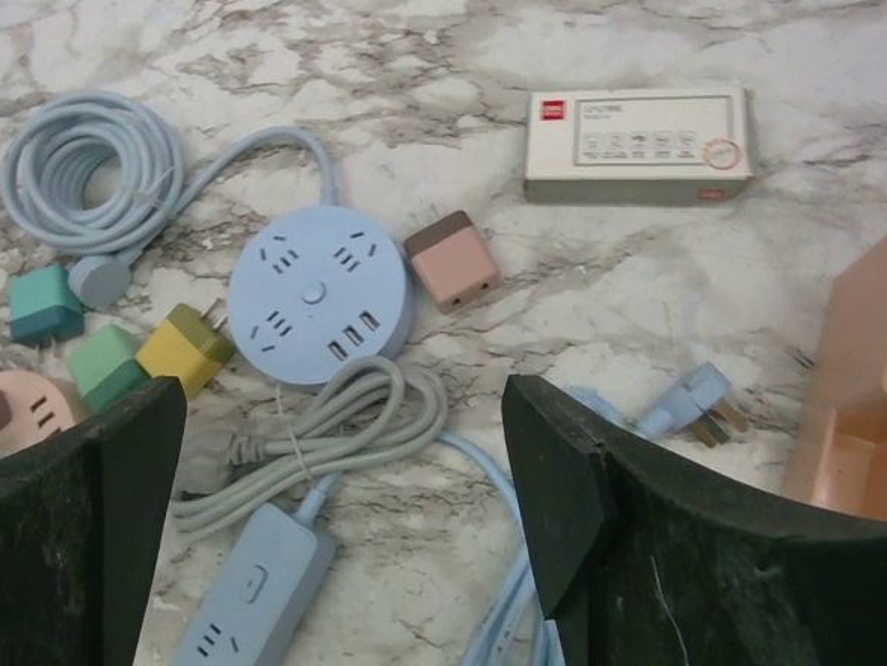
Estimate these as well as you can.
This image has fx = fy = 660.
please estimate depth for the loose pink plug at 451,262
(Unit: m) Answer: 0.365 m.
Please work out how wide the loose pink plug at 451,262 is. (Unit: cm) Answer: Maybe 4.1 cm.
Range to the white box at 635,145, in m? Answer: Close to 0.349 m.
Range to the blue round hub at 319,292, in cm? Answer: It's about 37.5 cm away.
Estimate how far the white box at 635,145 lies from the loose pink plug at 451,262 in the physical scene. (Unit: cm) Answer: Roughly 11.6 cm in a straight line.
